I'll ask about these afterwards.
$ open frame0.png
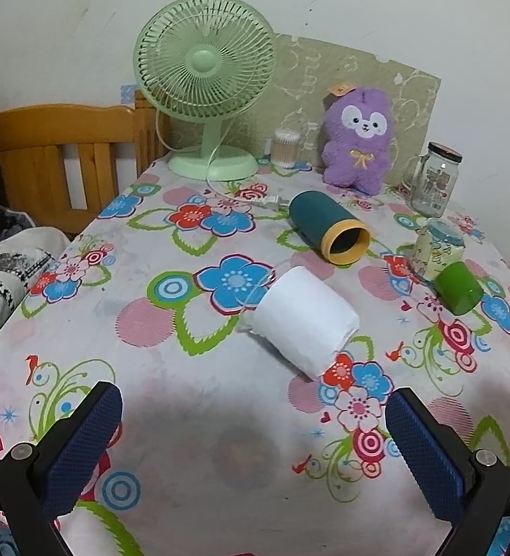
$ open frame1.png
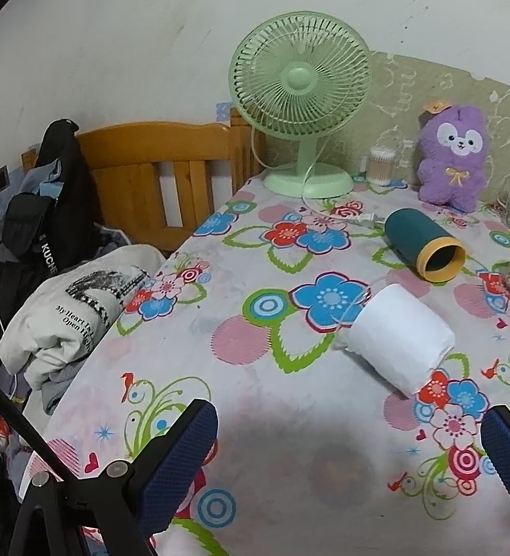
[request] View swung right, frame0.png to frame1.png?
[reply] no
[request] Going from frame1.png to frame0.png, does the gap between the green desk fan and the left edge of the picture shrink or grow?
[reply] shrink
